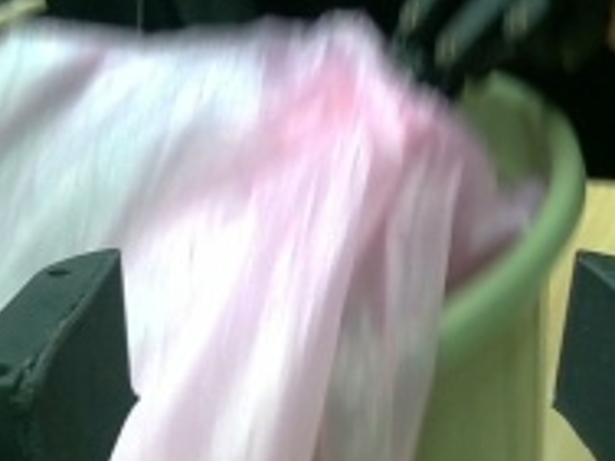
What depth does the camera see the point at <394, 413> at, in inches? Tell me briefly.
The camera is 7.0 inches from the point at <394, 413>.
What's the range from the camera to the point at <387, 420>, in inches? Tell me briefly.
Somewhere near 7.0 inches.
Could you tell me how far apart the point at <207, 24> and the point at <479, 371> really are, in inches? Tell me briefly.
Roughly 55.3 inches.
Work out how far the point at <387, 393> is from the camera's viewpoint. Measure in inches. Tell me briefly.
The camera is 7.0 inches from the point at <387, 393>.
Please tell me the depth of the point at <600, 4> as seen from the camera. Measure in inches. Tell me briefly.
I'd estimate 8.1 inches.
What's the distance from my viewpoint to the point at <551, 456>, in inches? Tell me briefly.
That's 14.3 inches.
